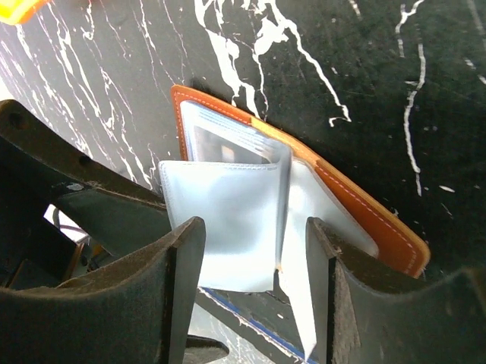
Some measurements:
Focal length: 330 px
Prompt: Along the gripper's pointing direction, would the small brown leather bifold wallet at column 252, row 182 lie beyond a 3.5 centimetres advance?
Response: No

